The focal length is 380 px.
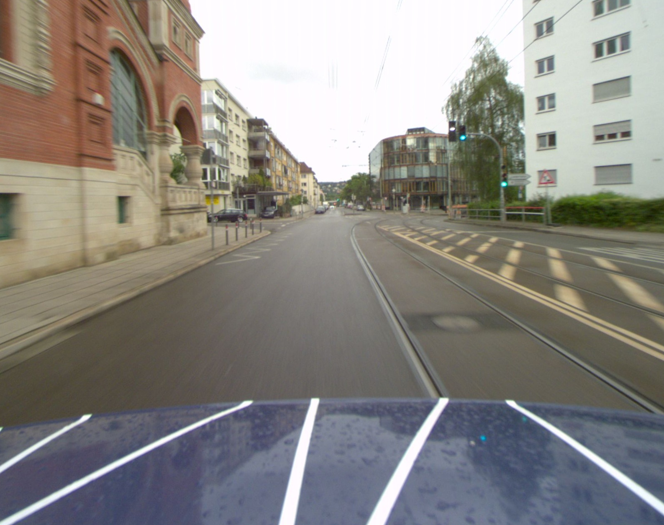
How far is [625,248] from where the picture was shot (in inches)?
539

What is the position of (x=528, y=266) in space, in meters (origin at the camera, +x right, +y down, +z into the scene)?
(4.95, 0.03, 10.00)

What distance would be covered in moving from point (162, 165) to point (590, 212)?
1989 cm

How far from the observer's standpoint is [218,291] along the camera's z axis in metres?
8.02

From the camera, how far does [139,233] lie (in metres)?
13.1

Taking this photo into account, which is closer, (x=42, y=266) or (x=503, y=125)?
(x=42, y=266)

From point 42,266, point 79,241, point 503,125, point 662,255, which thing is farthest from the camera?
point 503,125

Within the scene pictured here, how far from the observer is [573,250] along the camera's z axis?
13087mm

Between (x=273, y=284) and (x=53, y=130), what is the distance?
21.5ft

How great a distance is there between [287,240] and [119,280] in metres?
9.90

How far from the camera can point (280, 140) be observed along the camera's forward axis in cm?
6657

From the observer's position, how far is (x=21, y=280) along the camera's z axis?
314 inches

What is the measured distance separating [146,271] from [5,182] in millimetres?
3696

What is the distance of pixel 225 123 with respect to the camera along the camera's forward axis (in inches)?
1651

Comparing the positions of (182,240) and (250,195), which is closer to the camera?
(182,240)

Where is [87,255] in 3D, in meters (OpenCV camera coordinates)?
(-6.52, -0.22, 9.88)

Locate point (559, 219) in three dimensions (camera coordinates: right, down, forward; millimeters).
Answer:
(12512, -2525, 21543)

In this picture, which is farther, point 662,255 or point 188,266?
point 662,255

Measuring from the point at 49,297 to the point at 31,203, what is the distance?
2334mm

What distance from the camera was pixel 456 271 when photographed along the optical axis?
30.7 ft

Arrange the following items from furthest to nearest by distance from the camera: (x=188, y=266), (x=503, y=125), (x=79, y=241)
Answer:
(x=503, y=125), (x=188, y=266), (x=79, y=241)

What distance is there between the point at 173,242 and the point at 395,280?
10357 mm

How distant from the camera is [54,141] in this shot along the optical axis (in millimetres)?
8597
